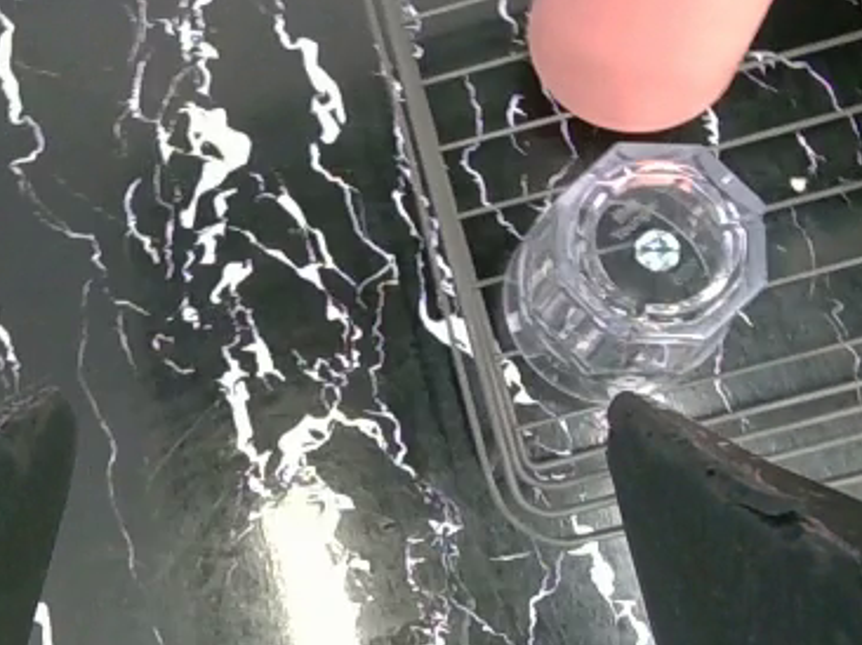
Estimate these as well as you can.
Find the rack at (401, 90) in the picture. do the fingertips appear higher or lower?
The fingertips are lower in the picture.
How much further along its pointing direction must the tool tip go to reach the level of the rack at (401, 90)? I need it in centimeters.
25.5 cm or so.
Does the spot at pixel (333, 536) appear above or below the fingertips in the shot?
The spot at pixel (333, 536) appears below the fingertips in the shot.
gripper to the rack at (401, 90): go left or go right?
I'd say right.
